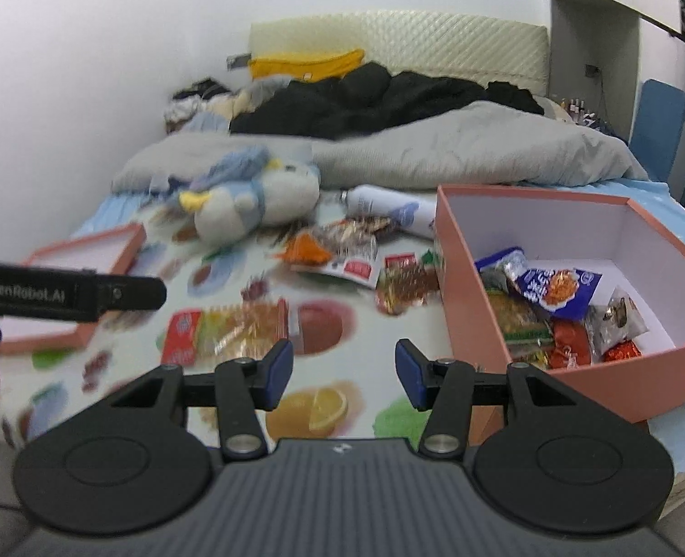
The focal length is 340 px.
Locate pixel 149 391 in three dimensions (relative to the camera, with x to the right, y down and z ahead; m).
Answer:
(-0.051, 0.030, 0.075)

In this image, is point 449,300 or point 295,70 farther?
point 295,70

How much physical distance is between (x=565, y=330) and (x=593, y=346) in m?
0.044

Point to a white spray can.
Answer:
(391, 206)

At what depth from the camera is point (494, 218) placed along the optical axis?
1.408ft

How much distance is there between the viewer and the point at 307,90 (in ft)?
2.647

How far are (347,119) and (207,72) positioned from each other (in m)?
1.735

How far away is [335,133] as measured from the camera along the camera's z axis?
2.415ft

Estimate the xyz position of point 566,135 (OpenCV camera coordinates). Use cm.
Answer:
(54.4, -34.2, 63.1)

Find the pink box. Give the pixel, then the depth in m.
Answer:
[484,312], 0.230 m

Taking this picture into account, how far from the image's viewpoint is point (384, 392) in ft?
1.027

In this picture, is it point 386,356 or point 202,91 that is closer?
point 386,356

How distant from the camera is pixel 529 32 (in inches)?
53.97

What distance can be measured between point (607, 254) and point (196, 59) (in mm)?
2407

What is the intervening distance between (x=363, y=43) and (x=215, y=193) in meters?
1.641

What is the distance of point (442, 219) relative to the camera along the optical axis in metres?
0.390

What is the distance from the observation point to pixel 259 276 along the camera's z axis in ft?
1.569

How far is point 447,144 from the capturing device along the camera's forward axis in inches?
26.88

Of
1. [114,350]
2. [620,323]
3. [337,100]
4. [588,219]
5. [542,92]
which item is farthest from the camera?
[542,92]
